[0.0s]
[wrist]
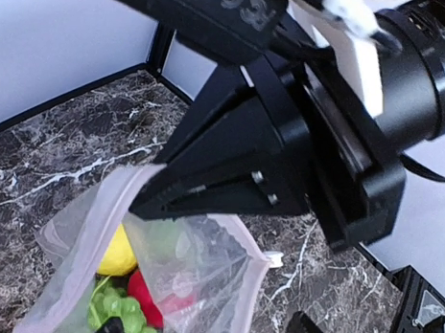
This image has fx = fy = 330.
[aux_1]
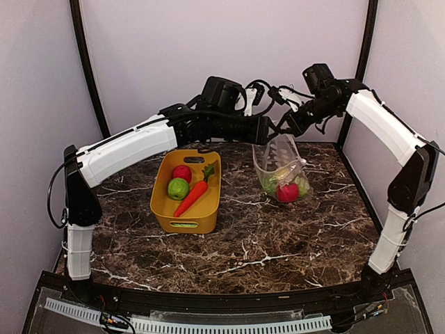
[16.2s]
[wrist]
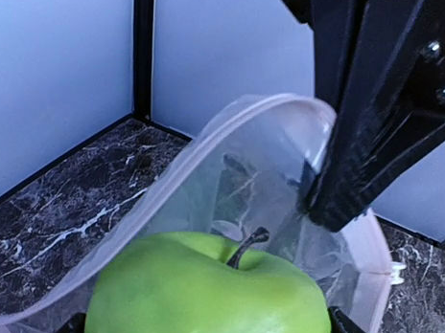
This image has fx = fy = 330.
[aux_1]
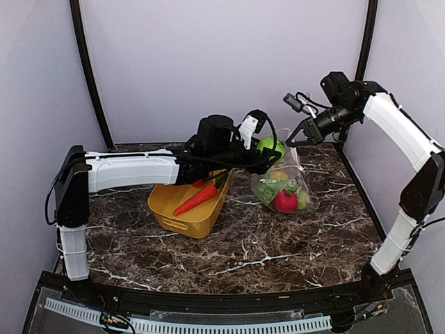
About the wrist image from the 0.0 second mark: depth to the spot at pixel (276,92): 4 inches
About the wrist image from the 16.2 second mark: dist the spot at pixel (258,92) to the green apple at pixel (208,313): 22 inches
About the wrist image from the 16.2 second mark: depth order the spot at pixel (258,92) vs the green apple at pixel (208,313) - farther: the spot at pixel (258,92)
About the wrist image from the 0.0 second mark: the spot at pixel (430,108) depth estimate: 4 inches
